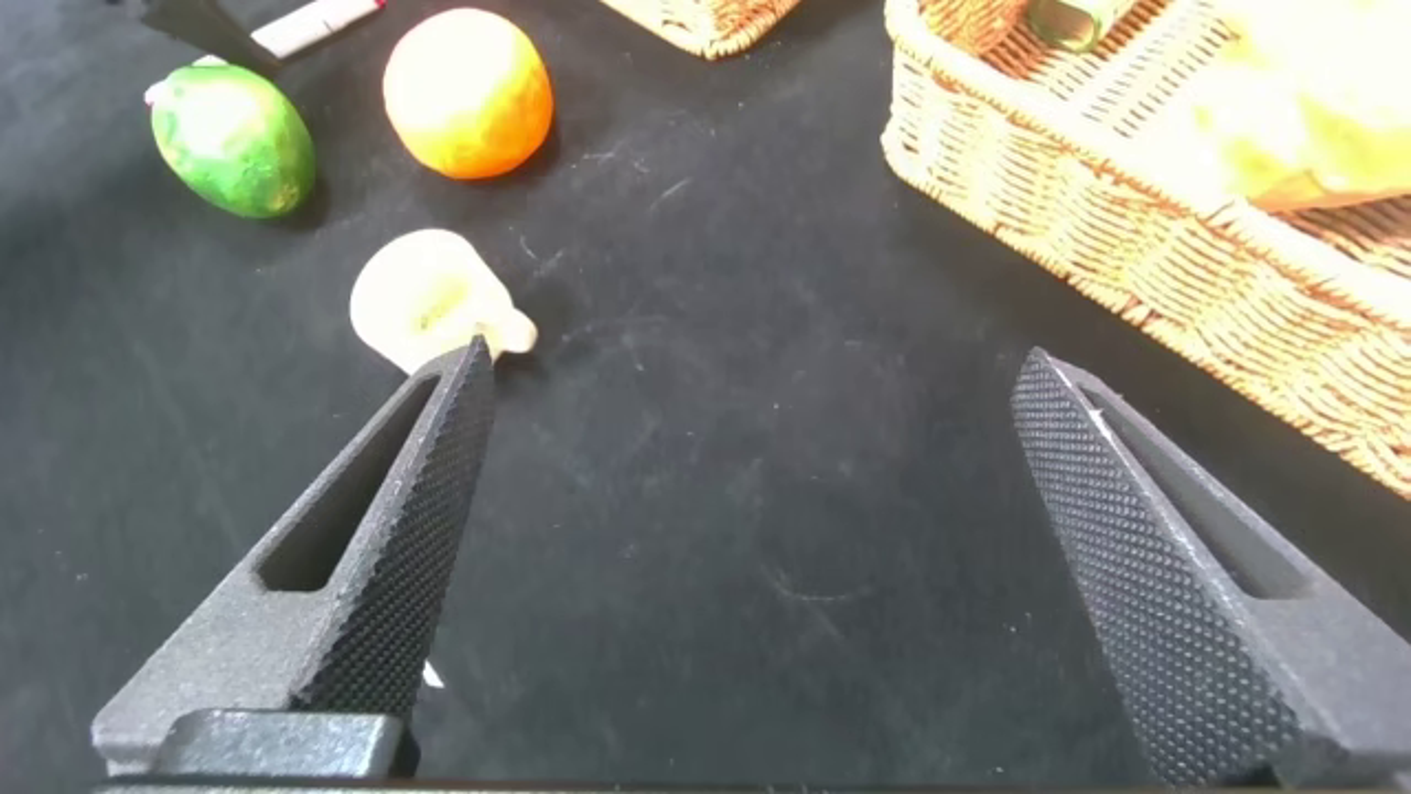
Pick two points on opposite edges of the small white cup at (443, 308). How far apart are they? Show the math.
True span ≈ 5.2 cm
Edge pixels: (385, 356), (490, 271)
Span in pixels = √((490 − 385)² + (356 − 271)²) = 135 px
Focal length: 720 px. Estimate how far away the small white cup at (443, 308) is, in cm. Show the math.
Depth = focal length × true span / span in pixels = 720 × 5.2 / 135 = 27.7 cm
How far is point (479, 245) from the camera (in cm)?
33.1
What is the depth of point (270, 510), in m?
0.302
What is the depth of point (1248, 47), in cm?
22.5
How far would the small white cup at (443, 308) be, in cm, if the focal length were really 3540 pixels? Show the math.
Depth = focal length × true span / span in pixels = 3540 × 5.2 / 135 = 136.4 cm
